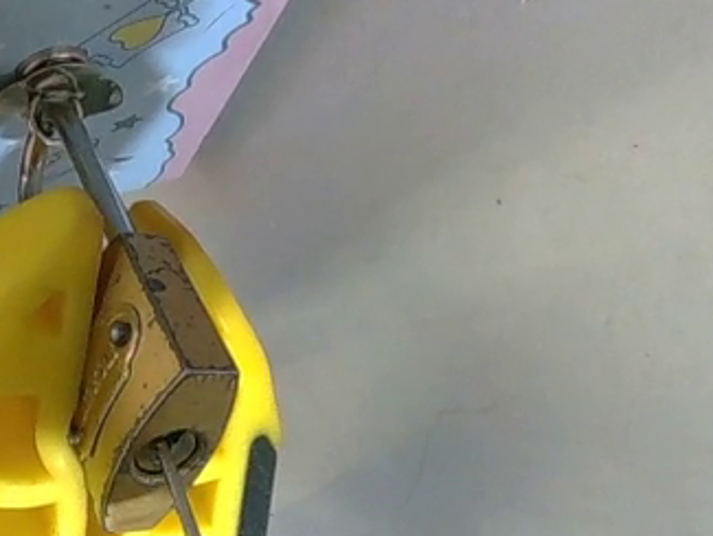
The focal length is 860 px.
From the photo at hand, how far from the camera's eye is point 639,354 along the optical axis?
12.7 cm

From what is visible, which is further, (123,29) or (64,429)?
(123,29)

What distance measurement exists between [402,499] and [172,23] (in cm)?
12.3

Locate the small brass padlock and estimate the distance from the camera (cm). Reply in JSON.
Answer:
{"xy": [159, 376], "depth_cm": 9.6}

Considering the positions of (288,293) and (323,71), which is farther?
(288,293)

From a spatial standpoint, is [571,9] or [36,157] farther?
[36,157]

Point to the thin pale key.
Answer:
(191, 532)

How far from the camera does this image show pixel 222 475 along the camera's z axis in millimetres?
124

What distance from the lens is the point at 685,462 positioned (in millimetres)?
127

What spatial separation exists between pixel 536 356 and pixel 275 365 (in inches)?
4.43

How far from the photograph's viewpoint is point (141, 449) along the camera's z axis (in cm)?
10.0

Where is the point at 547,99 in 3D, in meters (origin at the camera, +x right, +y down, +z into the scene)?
(0.026, -0.023, 0.125)

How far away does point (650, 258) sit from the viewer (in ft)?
0.392

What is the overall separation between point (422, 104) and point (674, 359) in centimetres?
5.7

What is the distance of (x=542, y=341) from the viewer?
0.144 meters

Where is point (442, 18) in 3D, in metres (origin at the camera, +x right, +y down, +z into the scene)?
(0.013, -0.038, 0.136)

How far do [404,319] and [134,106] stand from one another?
0.224 feet

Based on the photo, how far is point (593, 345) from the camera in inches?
5.30

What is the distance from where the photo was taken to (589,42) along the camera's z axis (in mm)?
115
